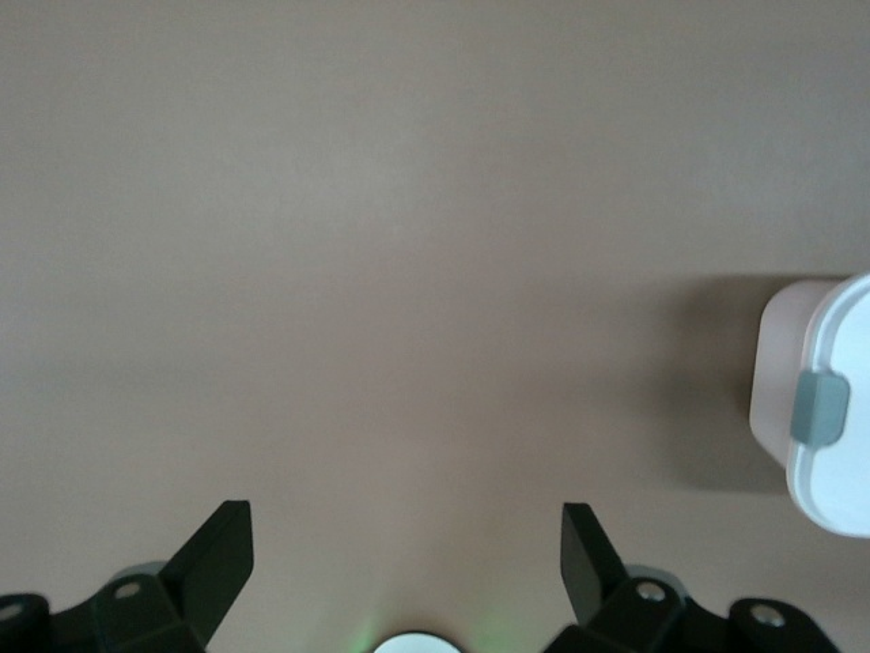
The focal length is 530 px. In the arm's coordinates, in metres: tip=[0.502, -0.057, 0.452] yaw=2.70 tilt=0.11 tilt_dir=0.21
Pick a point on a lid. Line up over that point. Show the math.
Lid: at (829, 461)
Where the gripper would land: (466, 324)
Error right in the image ≈ 0.316 m
Error up in the image ≈ -0.100 m
Image right, in the arm's axes = (cos(yaw), sin(yaw)) = (cos(2.70), sin(2.70)) = (-0.904, 0.427)
Image up, in the arm's axes = (-sin(yaw), cos(yaw)) = (-0.427, -0.904)
Move = error right × image right + error up × image up = 0.316 × (-0.904, 0.427) + (-0.100) × (-0.427, -0.904) = (-0.243, 0.225) m
Target = tip + move = (0.502, -0.057) + (-0.243, 0.225) = (0.259, 0.168) m
Distance to move = √((-0.243)² + 0.225²) = 0.331 m
Lined up before moving (within 0.02 m)? 0.331 ≥ 0.02, so no
